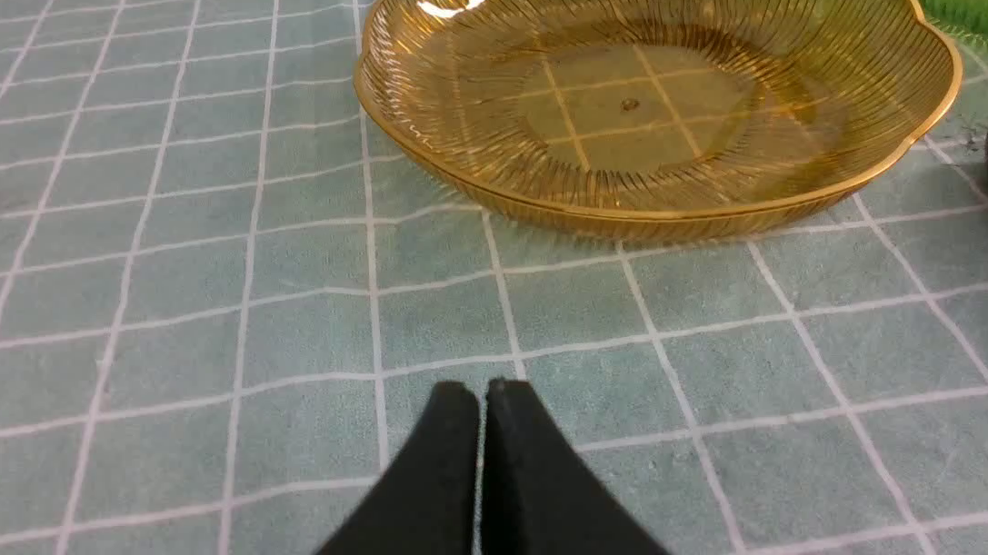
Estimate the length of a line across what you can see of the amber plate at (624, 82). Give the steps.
True size ≈ 23.7 cm
Edges: (360, 101), (960, 57)
Size in the image = √((960 - 360)² + (101 - 57)²) = 602 px
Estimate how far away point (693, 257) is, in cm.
30.7
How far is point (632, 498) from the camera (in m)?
0.237
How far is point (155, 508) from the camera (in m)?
0.247
